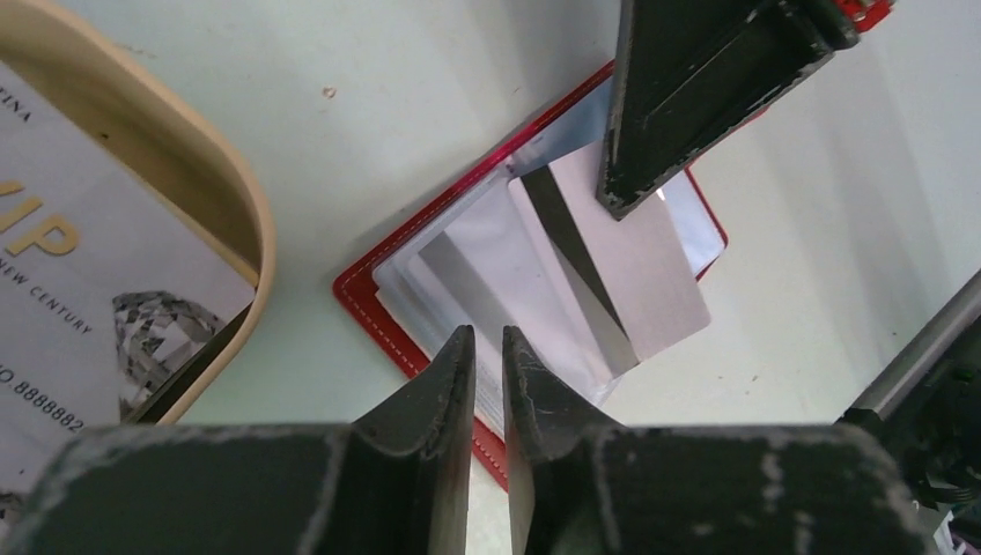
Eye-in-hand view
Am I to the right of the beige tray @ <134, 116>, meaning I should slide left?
Yes
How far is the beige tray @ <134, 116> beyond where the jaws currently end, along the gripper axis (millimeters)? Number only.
25
